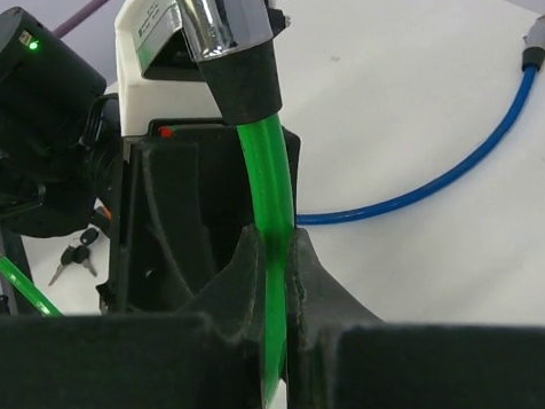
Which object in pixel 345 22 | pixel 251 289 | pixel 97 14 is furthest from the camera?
pixel 97 14

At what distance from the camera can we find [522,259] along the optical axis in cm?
39.2

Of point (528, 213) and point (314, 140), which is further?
point (314, 140)

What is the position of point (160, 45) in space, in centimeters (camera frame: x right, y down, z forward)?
(-4.2, -5.9, 16.5)

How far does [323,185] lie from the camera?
50.4 cm

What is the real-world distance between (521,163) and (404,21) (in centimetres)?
27.3

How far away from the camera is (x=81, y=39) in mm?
752

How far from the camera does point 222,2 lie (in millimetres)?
96

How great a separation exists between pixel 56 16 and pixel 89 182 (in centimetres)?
59.3

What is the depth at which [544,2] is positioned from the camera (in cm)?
50.8

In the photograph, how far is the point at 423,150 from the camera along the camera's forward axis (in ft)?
1.583

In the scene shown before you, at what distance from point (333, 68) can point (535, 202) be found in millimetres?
306

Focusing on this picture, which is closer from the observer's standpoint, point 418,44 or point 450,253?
point 450,253

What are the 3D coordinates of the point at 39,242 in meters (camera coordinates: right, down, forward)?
(-0.316, 0.051, 0.614)

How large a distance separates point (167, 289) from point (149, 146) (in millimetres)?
66

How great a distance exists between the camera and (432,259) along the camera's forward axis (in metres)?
0.419

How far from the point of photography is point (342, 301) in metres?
0.086

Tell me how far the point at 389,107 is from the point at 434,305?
245 millimetres

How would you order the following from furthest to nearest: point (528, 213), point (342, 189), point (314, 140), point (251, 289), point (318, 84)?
point (318, 84)
point (314, 140)
point (342, 189)
point (528, 213)
point (251, 289)

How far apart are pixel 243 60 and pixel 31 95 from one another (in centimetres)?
15.0

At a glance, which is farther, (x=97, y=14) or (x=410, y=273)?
(x=97, y=14)

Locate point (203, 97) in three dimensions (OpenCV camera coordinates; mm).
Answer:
(-29, -46, 190)

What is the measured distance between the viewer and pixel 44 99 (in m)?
0.213
